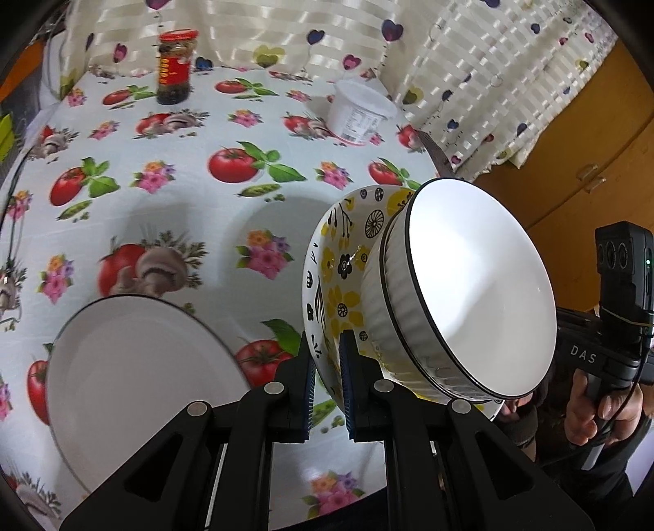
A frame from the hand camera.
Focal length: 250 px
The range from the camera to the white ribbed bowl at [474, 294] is 6 in.
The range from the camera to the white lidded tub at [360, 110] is 13 in.
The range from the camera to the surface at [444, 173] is 28 in.
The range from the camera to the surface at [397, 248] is 4 in.
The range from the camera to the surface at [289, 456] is 7 in.
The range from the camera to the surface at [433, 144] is 28 in.
